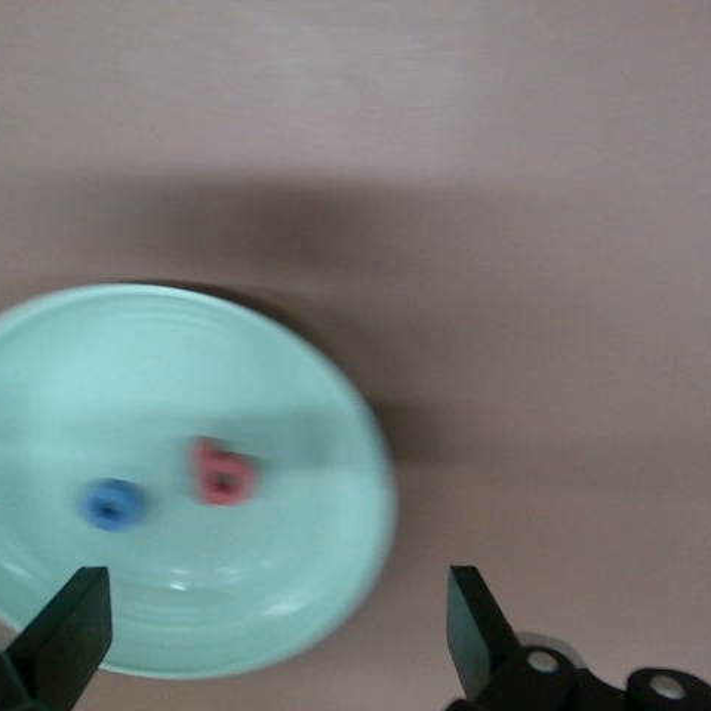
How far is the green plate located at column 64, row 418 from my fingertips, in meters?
Something like 0.14 m.
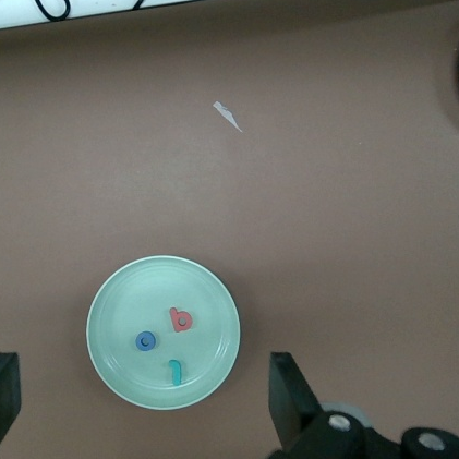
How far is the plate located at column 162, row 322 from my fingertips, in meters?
Something like 0.41 m.
